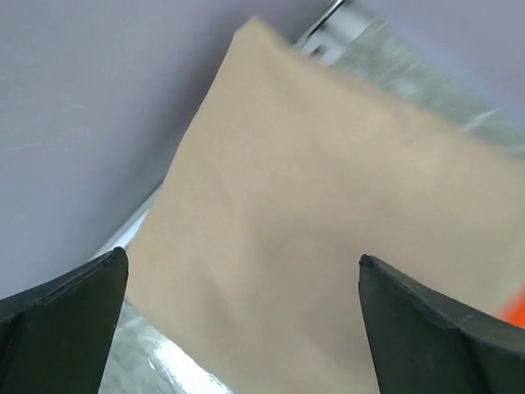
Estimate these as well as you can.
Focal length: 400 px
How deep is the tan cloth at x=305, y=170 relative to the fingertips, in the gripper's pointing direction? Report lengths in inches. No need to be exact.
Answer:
4
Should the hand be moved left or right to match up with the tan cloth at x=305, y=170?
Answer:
right
